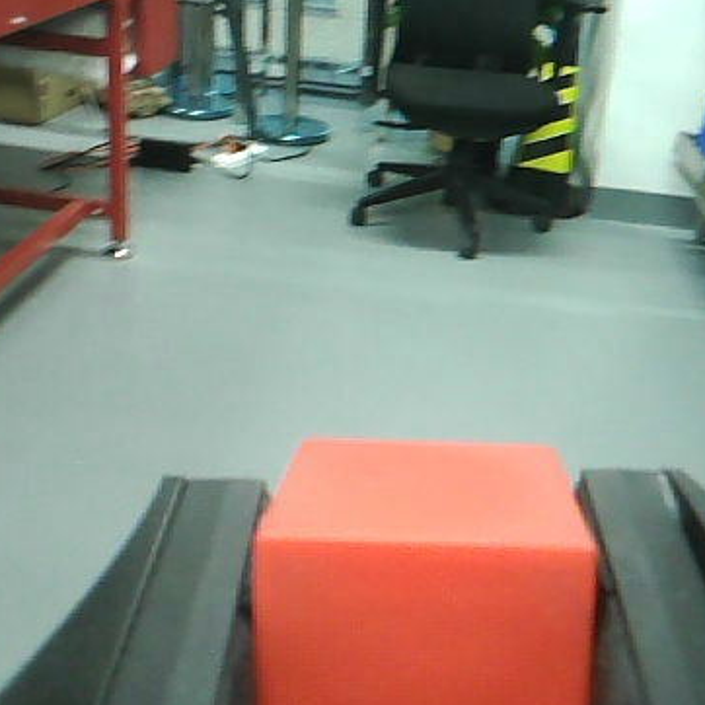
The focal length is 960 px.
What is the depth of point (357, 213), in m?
2.868
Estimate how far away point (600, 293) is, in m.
2.611
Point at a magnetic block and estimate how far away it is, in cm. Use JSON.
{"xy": [425, 571], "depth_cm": 9.2}
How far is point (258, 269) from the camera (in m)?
2.543
